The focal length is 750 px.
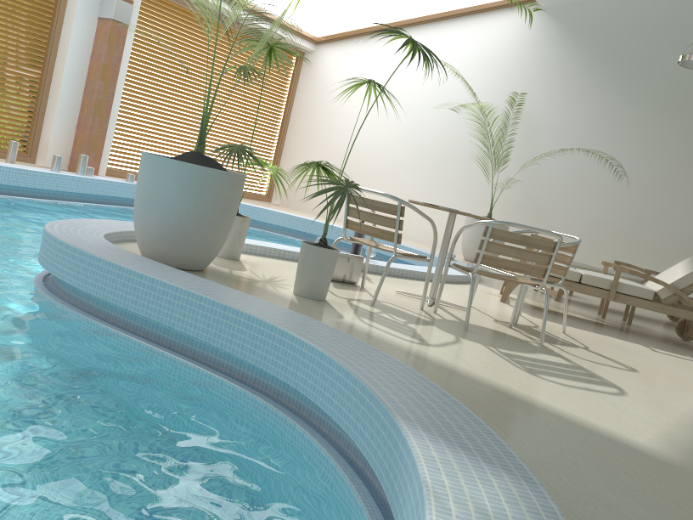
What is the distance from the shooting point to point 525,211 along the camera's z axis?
1208 cm

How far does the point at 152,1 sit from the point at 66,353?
9512 millimetres

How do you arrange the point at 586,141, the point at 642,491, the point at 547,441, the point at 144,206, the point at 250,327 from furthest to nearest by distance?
the point at 586,141
the point at 144,206
the point at 250,327
the point at 547,441
the point at 642,491

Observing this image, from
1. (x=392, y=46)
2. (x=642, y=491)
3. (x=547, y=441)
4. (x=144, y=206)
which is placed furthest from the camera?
(x=392, y=46)

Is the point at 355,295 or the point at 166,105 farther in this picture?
the point at 166,105

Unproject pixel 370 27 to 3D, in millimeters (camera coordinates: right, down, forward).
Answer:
(438, -4216, 13581)

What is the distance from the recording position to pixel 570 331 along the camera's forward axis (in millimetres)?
5998

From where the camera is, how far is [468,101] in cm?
1266

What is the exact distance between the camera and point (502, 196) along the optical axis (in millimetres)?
12289

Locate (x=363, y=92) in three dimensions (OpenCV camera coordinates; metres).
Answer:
(0.30, -3.08, 13.77)

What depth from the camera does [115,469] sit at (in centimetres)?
227

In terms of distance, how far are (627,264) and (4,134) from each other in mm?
8241

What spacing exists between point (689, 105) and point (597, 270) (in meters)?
4.06

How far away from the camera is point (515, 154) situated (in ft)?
40.0

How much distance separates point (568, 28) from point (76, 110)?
7551 millimetres

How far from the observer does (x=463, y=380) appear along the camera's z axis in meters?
3.42

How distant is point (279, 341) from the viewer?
3209 mm

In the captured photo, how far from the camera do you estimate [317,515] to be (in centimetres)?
231

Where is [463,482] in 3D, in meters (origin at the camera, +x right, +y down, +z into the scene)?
(0.29, 0.56, 1.92)

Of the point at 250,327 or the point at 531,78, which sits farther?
the point at 531,78

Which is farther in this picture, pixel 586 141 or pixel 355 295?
pixel 586 141

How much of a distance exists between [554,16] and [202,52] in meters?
5.80

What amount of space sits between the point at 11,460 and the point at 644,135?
1074cm
